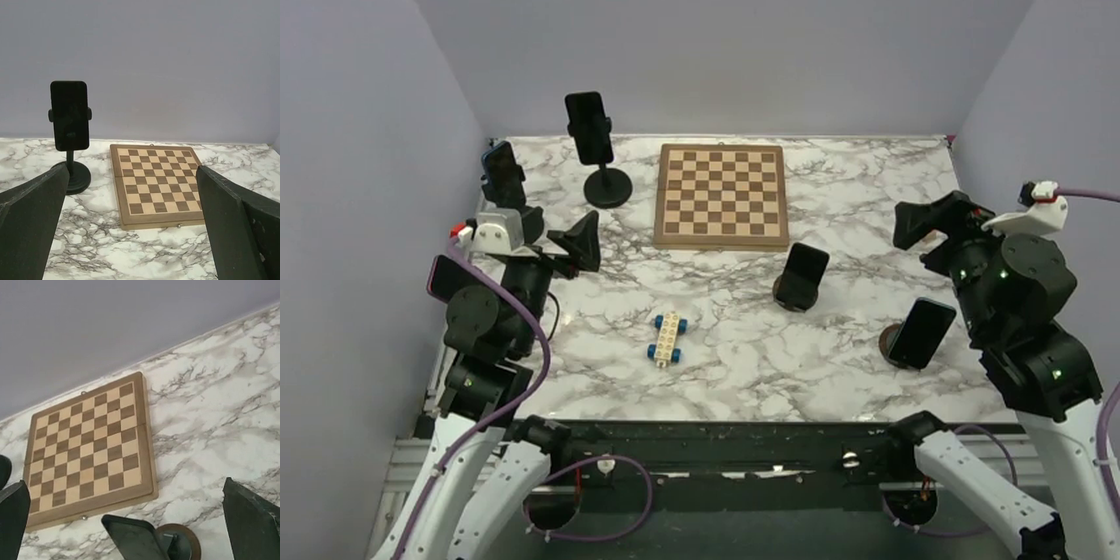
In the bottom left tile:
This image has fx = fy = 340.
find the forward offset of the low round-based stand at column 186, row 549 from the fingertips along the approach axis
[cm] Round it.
Estimated 12 cm.
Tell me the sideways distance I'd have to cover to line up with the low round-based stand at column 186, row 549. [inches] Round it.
Something like 3 in to the right.
